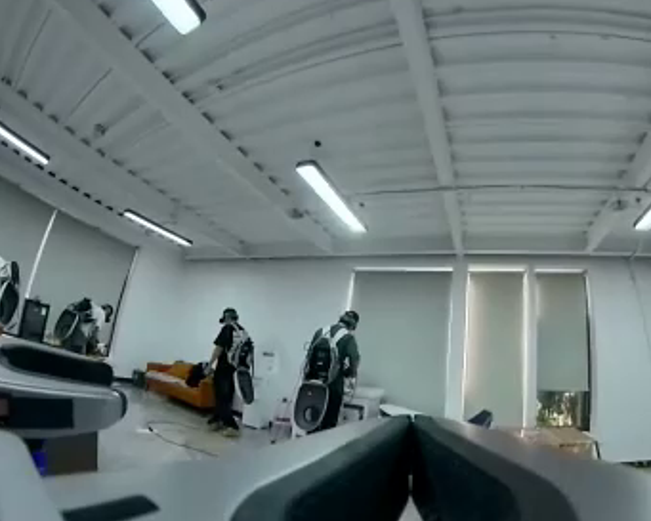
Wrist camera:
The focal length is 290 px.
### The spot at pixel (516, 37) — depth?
Approximately 1.22m.

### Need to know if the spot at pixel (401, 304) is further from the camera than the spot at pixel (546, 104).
Yes.

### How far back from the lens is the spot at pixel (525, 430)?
Approximately 2.25m.

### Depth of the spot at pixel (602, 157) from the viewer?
Approximately 1.69m.

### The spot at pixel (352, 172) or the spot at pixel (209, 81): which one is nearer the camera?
The spot at pixel (209, 81).

